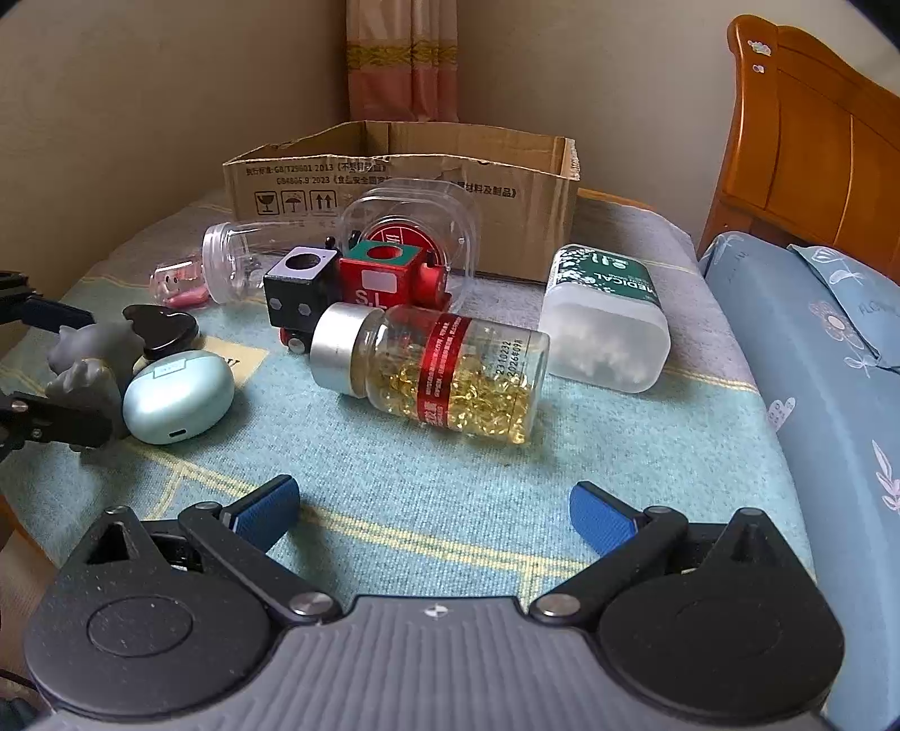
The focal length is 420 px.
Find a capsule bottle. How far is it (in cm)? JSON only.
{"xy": [445, 374], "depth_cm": 14.7}
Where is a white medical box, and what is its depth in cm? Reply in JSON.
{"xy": [607, 325], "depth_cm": 17.7}
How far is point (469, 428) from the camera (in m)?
0.157
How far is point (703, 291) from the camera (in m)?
0.284
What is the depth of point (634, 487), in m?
0.154
